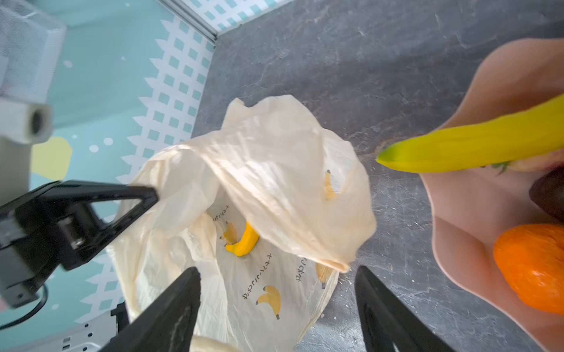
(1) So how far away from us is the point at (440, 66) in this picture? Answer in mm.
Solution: 256 mm
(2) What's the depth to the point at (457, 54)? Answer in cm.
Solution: 24.7 cm
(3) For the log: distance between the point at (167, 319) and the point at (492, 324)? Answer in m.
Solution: 0.290 m
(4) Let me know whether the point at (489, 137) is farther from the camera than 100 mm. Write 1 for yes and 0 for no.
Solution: 1
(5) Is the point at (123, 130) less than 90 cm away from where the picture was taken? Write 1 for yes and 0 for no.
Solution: 1
